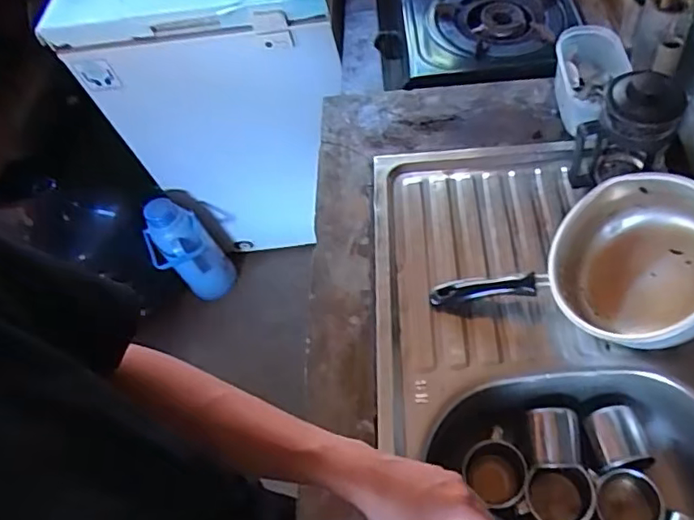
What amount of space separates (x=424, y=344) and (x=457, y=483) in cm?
18.0

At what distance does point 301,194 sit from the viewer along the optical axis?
1631 millimetres

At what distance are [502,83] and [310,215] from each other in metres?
0.936

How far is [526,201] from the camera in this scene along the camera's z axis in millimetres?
731

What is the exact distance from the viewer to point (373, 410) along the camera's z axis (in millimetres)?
619

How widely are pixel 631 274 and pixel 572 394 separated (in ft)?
0.520

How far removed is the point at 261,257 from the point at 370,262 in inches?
47.45

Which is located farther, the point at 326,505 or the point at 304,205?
the point at 304,205

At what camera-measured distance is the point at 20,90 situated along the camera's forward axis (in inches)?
58.48

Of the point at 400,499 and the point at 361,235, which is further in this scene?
the point at 361,235

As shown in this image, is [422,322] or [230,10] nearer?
[422,322]

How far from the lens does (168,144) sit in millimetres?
1515

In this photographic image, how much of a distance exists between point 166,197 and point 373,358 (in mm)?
1182

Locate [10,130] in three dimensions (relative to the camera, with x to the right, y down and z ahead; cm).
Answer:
(-79.8, -31.9, 151.5)

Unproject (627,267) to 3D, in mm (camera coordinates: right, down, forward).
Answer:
(338, 10, 632)

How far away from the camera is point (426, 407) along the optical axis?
61.3cm

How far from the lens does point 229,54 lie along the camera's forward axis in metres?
1.218

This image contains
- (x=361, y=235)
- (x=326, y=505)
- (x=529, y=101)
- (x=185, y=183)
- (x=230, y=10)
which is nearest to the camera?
(x=326, y=505)

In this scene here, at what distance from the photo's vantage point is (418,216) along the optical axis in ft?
2.459

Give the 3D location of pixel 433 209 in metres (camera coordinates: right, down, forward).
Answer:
(0.120, -0.069, 0.753)

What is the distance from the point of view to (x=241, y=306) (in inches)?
71.15

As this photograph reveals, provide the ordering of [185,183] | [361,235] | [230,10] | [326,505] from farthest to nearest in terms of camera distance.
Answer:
[185,183]
[230,10]
[361,235]
[326,505]

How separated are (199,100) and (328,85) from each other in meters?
0.318
